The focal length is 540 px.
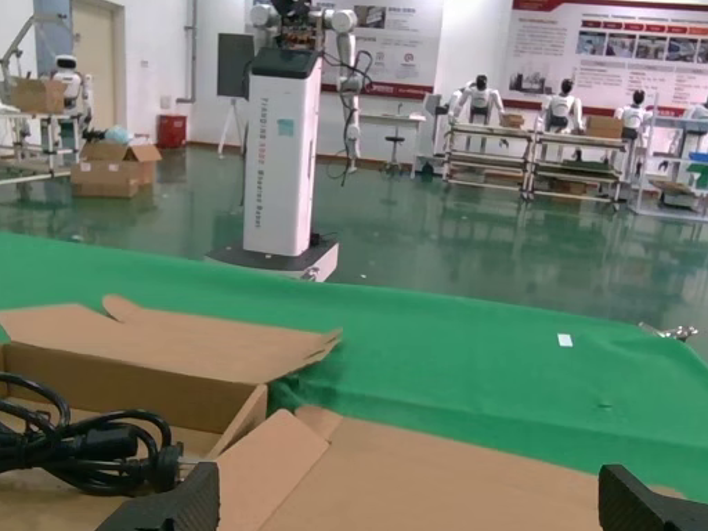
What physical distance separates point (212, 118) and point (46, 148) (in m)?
2.409

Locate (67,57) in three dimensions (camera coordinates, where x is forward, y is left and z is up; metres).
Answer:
(5.431, 2.889, 2.097)

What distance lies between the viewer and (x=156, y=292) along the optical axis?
77.1cm

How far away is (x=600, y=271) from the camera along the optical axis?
364.7 centimetres

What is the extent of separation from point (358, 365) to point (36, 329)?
32.8 centimetres

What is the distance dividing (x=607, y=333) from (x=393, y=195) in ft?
16.118

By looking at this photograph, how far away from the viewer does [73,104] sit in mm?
5237

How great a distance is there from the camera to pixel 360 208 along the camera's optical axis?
495.4 centimetres

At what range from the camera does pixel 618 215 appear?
5.375 m

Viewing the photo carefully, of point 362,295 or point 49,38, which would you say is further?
point 49,38

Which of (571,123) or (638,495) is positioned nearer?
(638,495)

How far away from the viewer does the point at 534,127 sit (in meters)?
5.993

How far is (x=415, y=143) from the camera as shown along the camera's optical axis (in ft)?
21.594

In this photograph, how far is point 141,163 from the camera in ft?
17.037

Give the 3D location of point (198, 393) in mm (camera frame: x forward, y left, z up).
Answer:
(465, 132, -108)

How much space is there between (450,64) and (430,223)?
2766 millimetres

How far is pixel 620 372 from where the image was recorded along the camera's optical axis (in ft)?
2.000

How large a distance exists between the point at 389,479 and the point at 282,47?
2483 millimetres

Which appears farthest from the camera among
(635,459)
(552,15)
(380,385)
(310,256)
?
(552,15)

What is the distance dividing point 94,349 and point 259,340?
0.571 feet

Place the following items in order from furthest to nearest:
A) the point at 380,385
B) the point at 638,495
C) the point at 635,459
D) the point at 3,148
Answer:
1. the point at 3,148
2. the point at 380,385
3. the point at 635,459
4. the point at 638,495

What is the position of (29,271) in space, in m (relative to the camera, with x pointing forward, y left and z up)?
(0.810, 0.481, -0.009)

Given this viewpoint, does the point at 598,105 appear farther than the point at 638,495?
Yes
